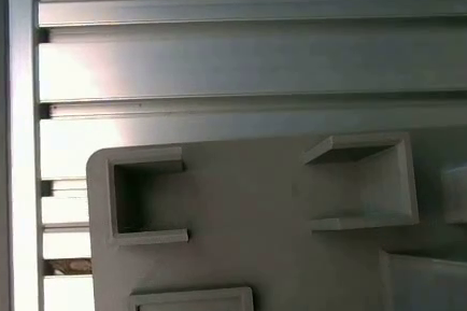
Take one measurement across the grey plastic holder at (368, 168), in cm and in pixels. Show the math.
True size: about 3.8 cm
Edge pixels: (356, 134), (363, 227)
Size in pixels = sqrt((363 - 356)^2 + (227 - 134)^2) = 93 px
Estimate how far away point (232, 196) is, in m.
0.21
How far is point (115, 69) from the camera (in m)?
0.22
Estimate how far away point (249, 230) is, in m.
0.21
